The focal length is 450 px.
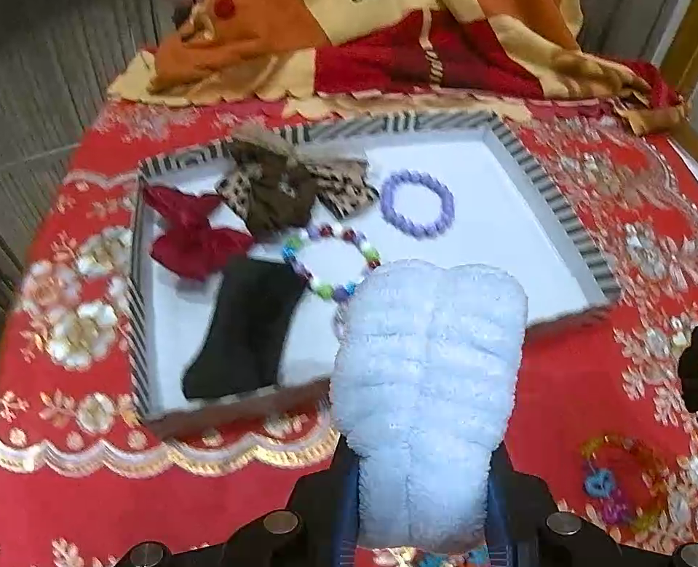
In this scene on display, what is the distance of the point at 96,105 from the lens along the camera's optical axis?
0.734 meters

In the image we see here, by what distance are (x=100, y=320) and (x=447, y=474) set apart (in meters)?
0.297

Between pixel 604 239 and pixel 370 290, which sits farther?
pixel 604 239

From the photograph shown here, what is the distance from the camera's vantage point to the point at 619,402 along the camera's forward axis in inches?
10.60

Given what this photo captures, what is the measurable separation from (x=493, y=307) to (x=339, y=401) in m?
0.045

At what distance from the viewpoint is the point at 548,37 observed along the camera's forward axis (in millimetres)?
508

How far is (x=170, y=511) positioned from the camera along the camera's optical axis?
0.226m

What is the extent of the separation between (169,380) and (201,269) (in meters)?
0.076

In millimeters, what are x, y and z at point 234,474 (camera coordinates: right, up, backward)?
(-71, -109, -242)

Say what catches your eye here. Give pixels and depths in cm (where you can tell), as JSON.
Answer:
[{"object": "fluffy white scrunchie", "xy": [429, 397], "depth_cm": 9.9}, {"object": "purple bead bracelet", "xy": [419, 202]}, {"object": "red bow", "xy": [192, 234], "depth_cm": 31.0}, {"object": "leopard bow", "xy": [294, 183], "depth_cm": 35.6}, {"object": "multicoloured bead bracelet", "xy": [332, 263]}]

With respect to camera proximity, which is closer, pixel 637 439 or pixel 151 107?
pixel 637 439

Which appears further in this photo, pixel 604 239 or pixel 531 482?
pixel 604 239

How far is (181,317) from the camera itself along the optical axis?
0.301m

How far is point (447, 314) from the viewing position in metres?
0.107

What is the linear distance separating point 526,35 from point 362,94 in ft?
0.736

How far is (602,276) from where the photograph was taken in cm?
29.8

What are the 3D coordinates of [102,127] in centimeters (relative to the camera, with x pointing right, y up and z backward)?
(-28.2, 18.1, -43.2)

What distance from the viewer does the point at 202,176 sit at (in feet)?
1.237
